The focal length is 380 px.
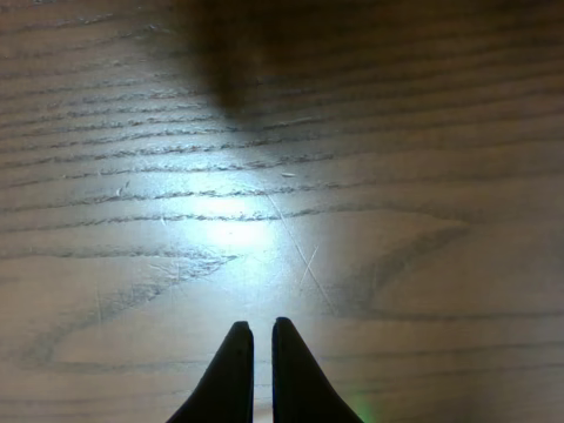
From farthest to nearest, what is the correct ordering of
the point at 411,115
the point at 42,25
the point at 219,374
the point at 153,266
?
1. the point at 153,266
2. the point at 411,115
3. the point at 42,25
4. the point at 219,374

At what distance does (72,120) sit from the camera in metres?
0.107

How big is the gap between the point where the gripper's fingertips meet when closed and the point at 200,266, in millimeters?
53

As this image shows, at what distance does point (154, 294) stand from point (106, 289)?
0.060 feet

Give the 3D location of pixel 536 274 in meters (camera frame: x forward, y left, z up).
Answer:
(0.156, -0.101, -0.025)

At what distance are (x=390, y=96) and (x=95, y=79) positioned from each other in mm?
84

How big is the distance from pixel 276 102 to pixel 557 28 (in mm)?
79

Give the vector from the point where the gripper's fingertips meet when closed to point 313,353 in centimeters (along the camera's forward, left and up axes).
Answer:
(7.7, -2.0, -2.9)

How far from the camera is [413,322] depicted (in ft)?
0.545

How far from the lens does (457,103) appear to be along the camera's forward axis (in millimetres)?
116

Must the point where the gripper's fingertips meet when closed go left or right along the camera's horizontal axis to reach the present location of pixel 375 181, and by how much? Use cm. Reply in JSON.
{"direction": "right", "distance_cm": 3.6}

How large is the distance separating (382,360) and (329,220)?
8.4cm

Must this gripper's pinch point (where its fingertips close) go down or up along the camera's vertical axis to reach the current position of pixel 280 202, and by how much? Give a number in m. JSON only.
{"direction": "up", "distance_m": 0.037}

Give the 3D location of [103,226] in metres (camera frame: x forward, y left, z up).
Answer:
(0.127, 0.061, -0.005)

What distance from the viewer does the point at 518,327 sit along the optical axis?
17.3 centimetres

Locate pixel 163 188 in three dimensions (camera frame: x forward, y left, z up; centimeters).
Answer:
(12.2, 3.8, 0.7)

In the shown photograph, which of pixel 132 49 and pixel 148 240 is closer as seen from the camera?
pixel 132 49

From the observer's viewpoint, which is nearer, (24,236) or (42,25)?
(42,25)

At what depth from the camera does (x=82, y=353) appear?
0.160 metres

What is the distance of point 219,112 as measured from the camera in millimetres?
110

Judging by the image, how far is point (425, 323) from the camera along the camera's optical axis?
16.7 cm

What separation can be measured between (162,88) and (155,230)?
49 millimetres

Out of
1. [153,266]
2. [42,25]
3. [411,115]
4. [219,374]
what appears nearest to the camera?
[219,374]

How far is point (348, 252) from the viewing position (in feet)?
0.466

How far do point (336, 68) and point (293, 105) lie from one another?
0.051ft

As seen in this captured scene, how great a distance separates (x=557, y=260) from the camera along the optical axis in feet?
0.504

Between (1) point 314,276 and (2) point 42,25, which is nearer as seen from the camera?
(2) point 42,25
